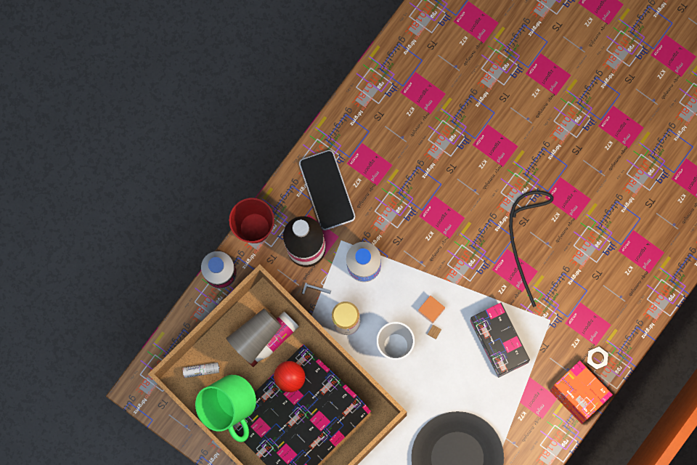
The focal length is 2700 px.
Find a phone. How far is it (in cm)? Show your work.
Pixel: (327, 189)
Opposite edges: (315, 155), (339, 225)
Apparent size = √((339 − 315)² + (225 − 155)²) = 74 px
True size ≈ 14.7 cm
Distance = focal length × true size ÷ apparent size = 2700 × 14.7 ÷ 74 = 536.4 cm
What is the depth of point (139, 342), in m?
6.223
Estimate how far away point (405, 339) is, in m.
5.281
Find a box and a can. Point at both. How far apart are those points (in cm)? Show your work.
Box: at (499, 340), depth ≈ 520.3 cm
Can: at (345, 317), depth ≈ 515.8 cm
Difference across the image ≈ 30.0 cm
Depth difference = 520.3 − 515.8 = 4.5 cm
Distance = √(difference across the image² + depth difference²) = √(30.0² + 4.5²) = 30.3 cm
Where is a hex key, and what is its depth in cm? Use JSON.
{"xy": [314, 288], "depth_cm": 529.5}
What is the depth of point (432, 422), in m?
5.243
